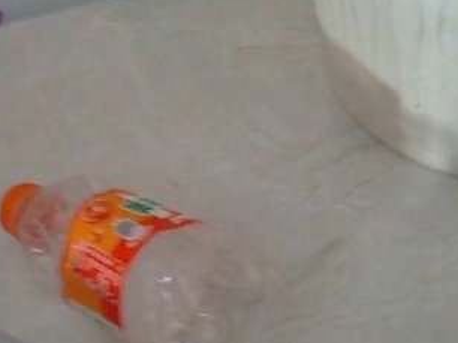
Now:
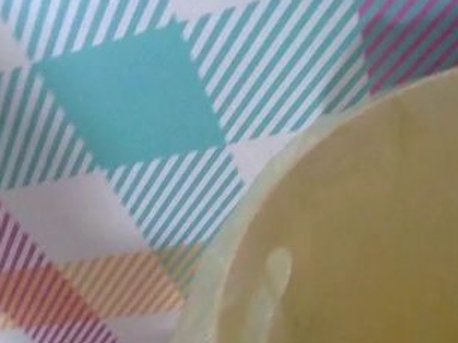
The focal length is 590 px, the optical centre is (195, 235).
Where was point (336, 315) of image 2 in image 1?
out of view
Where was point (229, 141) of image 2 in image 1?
out of view
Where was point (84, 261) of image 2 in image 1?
out of view
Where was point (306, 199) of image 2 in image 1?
out of view
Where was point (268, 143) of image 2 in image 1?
out of view
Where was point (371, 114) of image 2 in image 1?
out of view
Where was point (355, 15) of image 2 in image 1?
out of view
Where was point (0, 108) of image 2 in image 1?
out of view
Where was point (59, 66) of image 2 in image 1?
out of view
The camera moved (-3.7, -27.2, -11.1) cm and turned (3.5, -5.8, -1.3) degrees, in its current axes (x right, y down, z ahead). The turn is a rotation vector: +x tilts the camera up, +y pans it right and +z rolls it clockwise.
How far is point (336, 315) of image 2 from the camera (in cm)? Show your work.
Match in image 1: out of view, so can't triangulate
Estimated depth ~ 32.6 cm
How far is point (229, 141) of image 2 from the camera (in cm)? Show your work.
Match in image 1: out of view, so can't triangulate
Estimated depth ~ 36.1 cm
